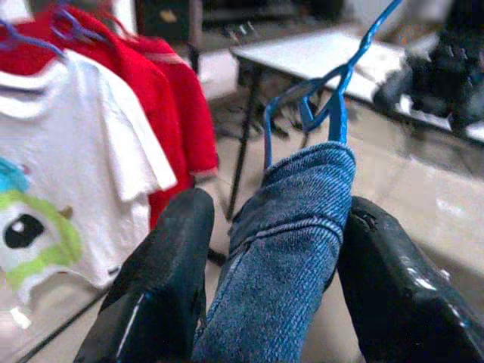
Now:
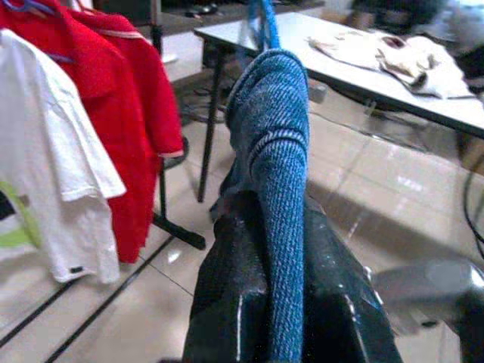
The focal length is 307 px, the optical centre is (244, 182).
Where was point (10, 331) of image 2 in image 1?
[43, 339]
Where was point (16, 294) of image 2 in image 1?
[50, 303]
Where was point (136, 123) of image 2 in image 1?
[174, 143]
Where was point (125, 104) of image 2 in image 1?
[165, 125]
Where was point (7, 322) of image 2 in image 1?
[41, 330]
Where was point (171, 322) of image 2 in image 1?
hidden
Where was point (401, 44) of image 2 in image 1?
hidden
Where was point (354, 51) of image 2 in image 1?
hidden
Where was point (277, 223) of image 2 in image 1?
moved
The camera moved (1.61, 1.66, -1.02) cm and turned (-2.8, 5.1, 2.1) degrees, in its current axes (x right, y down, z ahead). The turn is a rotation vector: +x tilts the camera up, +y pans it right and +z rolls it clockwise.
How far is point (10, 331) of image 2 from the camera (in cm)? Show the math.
Same point in image 1: (43, 339)
Lens distortion: small
Without the rotation = (43, 339) rotated by (2.8, -5.1, -2.1) degrees = (13, 338)
Parallax in y = 338 - 331 = 7 px, too small to triangulate
Depth by eye ~ 83.9 cm
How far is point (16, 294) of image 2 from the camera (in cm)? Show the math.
Same point in image 1: (50, 303)
Lens distortion: small
Without the rotation = (50, 303) rotated by (2.8, -5.1, -2.1) degrees = (18, 301)
Parallax in y = 301 - 294 = 7 px, too small to triangulate
Depth by eye ~ 91.2 cm
